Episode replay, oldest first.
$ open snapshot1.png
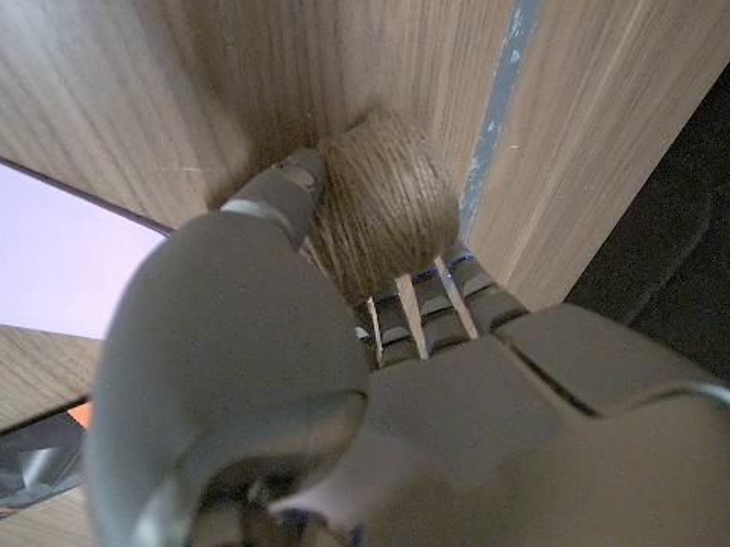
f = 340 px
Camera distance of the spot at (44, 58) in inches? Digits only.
4.3
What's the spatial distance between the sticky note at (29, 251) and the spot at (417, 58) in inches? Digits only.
7.8
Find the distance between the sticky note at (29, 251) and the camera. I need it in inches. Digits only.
5.5
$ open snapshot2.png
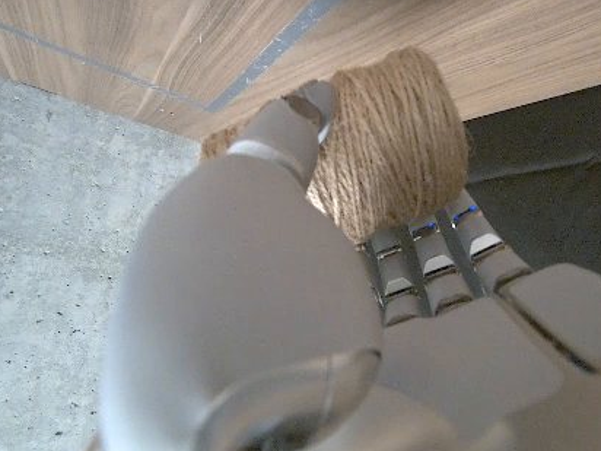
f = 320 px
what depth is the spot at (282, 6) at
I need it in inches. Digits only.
12.8
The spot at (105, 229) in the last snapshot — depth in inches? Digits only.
29.7
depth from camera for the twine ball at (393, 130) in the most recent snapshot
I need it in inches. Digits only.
4.4
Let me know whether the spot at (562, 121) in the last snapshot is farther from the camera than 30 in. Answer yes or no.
No
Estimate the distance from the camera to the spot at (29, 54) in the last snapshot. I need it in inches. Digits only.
22.0
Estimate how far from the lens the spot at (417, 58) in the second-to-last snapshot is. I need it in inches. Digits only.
6.9
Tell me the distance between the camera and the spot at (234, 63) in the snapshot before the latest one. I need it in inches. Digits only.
5.4
